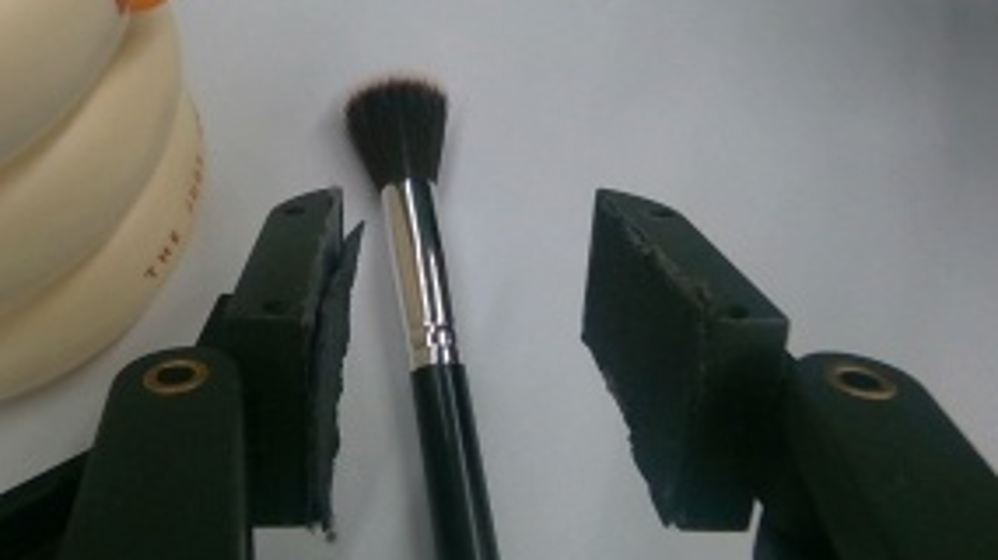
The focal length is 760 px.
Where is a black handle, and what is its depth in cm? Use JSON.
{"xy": [467, 554], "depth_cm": 14.3}
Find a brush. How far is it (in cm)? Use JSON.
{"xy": [400, 106], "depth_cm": 18.9}
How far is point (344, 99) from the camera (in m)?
0.210
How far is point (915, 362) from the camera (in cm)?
18.4
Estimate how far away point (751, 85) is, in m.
0.227
